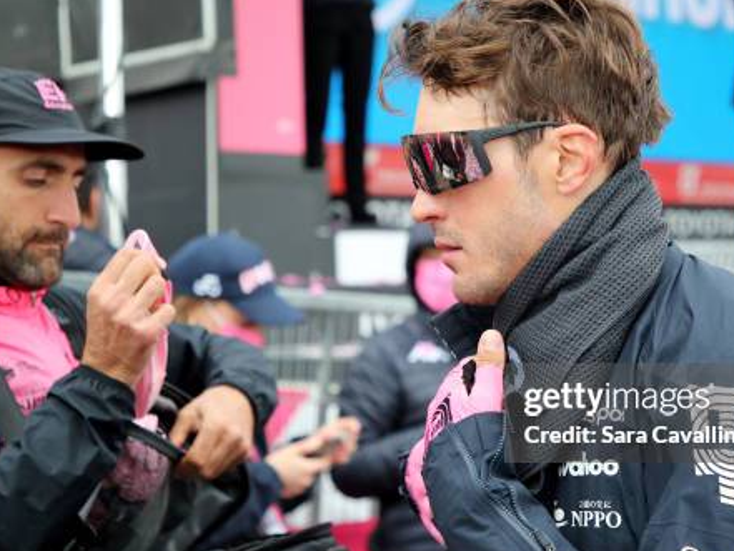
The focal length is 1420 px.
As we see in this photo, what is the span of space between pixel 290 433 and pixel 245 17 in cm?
259

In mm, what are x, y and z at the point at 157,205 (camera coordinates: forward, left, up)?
(5825, 852, 284)

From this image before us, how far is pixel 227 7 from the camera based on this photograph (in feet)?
18.3

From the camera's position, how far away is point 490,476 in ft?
6.49

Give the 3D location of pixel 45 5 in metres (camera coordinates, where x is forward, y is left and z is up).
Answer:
(4.90, 1.09, 0.92)

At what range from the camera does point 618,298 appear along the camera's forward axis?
2.04 m

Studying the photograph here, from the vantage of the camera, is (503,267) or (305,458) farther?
(305,458)

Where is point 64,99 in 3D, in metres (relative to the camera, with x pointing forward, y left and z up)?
(2.93, 0.62, 0.36)

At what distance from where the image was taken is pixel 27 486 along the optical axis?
2.33 metres

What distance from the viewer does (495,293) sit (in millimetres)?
2200

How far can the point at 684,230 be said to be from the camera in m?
10.1

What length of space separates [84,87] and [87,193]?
38 cm

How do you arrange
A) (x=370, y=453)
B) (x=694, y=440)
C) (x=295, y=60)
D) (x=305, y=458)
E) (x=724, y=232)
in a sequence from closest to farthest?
(x=694, y=440)
(x=305, y=458)
(x=370, y=453)
(x=295, y=60)
(x=724, y=232)

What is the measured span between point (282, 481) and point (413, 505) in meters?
1.43

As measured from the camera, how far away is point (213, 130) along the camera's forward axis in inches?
236

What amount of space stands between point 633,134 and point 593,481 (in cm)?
54

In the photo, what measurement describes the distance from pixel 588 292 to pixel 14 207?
1262 mm

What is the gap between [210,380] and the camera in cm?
317

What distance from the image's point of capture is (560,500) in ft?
6.73

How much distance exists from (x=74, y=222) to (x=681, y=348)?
1.39 metres

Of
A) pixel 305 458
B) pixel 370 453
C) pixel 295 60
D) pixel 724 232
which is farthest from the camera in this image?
pixel 724 232

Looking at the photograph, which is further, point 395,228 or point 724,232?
point 724,232

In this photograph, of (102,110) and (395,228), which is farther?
(395,228)
